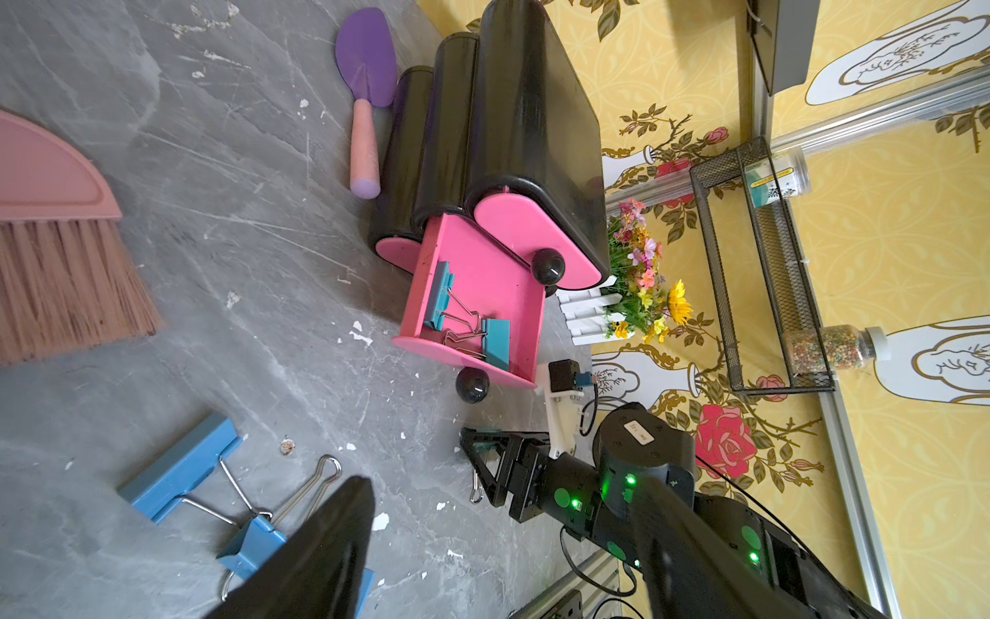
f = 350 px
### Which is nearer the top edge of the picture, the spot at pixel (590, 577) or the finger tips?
The finger tips are nearer the top of the picture than the spot at pixel (590, 577).

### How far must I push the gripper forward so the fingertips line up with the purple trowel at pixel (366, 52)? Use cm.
36.4 cm or so.

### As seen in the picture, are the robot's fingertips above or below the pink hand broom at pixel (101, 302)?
The robot's fingertips appear below the pink hand broom at pixel (101, 302) in the picture.

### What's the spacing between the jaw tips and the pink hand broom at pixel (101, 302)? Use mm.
226 mm from the fingertips.

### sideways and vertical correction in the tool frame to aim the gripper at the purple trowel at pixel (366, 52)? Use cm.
Move the gripper 13.5 cm to the left and 14.1 cm up.

